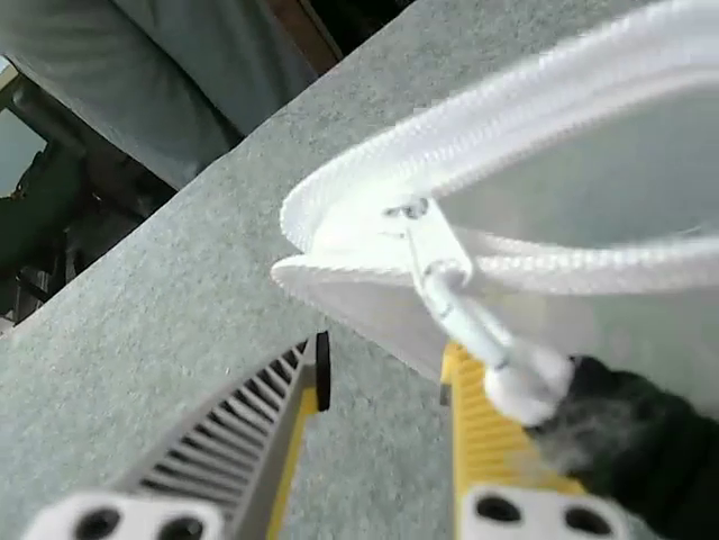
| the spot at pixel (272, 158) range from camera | 0.484 m. |
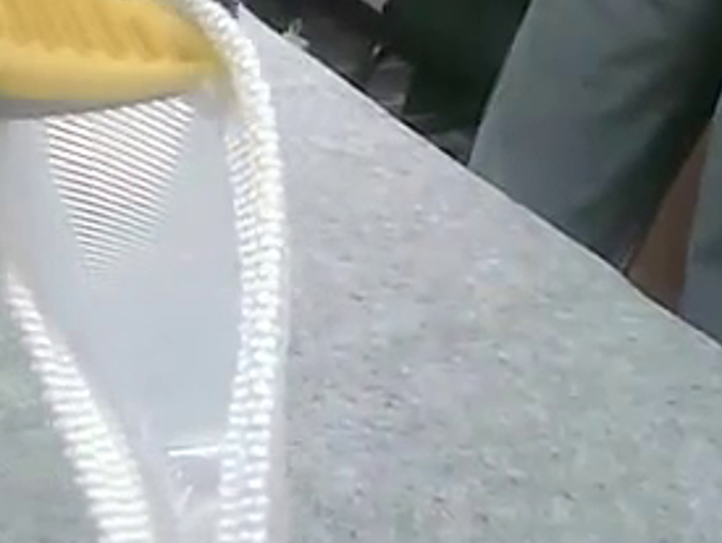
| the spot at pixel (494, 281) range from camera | 0.559 m. |
